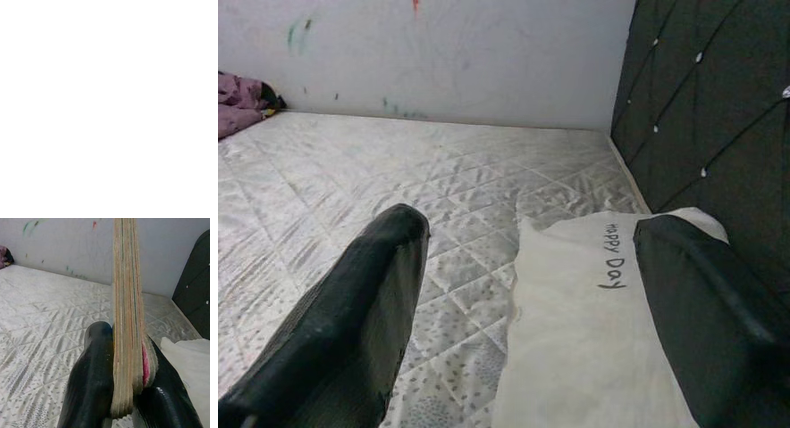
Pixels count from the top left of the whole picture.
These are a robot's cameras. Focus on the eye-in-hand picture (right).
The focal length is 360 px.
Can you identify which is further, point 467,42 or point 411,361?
point 467,42

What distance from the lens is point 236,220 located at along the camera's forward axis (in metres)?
0.803

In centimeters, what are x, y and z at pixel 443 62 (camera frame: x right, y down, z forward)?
(-21.5, -52.8, 131.4)

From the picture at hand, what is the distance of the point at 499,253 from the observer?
751mm

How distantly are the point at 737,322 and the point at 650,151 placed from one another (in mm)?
940

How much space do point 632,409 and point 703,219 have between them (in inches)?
15.13

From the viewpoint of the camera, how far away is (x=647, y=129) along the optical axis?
0.959 m

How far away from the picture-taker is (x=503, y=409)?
0.393 m

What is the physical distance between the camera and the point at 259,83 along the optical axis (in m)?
1.328

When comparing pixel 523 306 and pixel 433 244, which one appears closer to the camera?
pixel 523 306

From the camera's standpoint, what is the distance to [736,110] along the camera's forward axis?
575mm

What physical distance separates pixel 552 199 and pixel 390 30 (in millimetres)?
862

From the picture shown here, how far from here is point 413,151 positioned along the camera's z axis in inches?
45.42

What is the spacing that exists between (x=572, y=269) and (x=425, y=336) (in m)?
0.255

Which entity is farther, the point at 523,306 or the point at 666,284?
the point at 523,306

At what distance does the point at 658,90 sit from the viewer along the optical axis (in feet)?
2.945

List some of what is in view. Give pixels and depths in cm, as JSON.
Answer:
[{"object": "pillow", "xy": [593, 339], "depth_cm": 39.1}]

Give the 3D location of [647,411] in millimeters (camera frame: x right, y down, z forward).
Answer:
(125, 176, 316)
